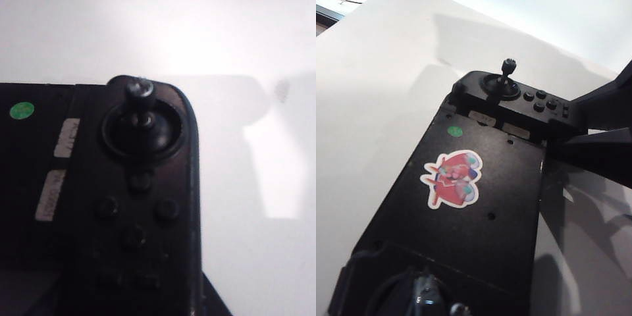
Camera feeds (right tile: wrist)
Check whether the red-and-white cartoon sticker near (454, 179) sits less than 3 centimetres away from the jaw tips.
no

